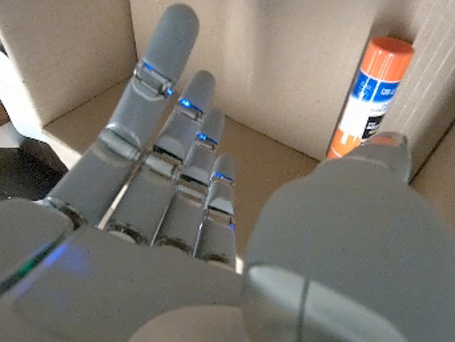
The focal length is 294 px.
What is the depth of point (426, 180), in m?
0.21
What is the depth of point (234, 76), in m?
0.28
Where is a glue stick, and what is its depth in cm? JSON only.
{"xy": [371, 97], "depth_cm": 20.0}
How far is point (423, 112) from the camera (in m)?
0.21
